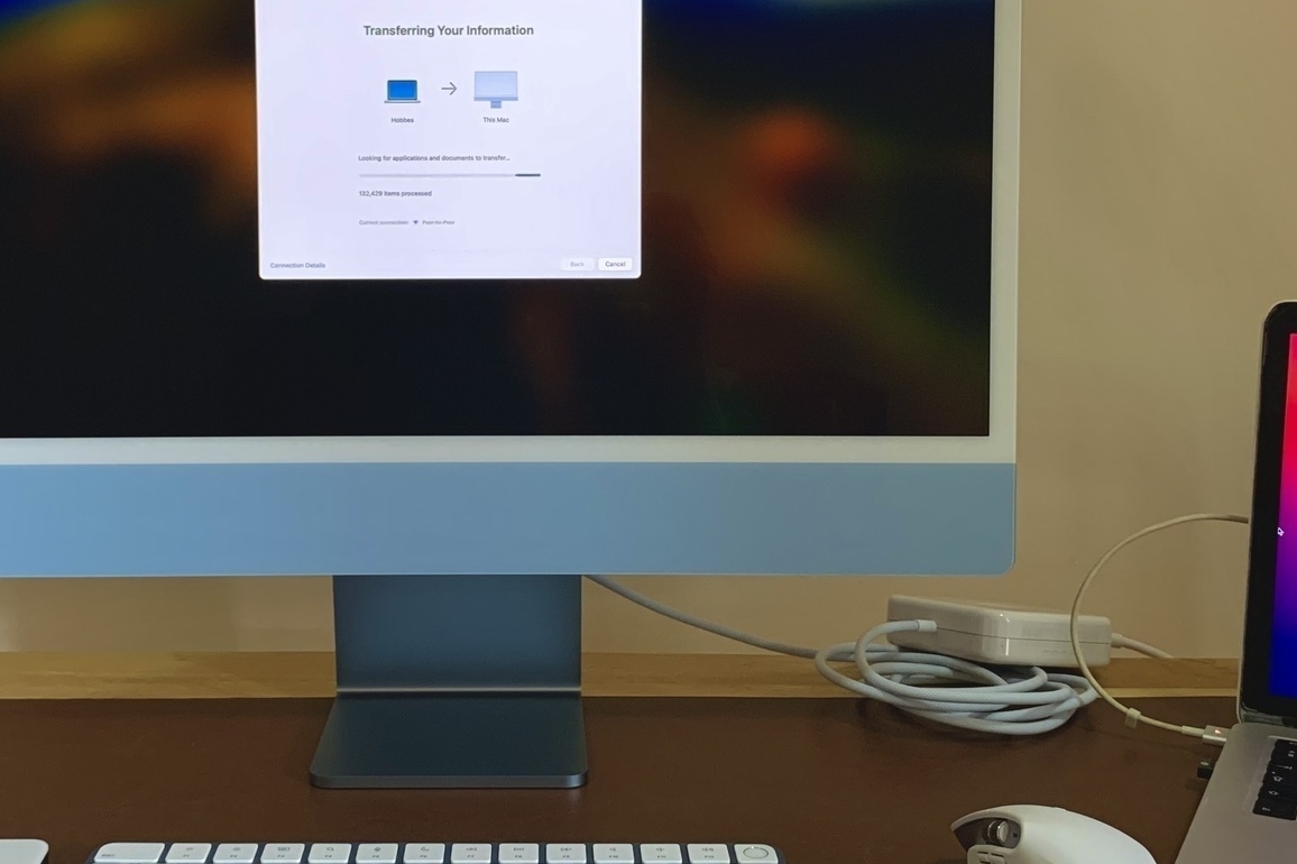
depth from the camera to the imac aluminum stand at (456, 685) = 39.3 inches
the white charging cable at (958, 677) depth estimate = 40.5 inches
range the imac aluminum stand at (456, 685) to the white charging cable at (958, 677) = 9.7 inches
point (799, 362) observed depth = 36.7 inches
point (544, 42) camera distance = 36.4 inches
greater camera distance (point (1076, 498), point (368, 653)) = point (1076, 498)
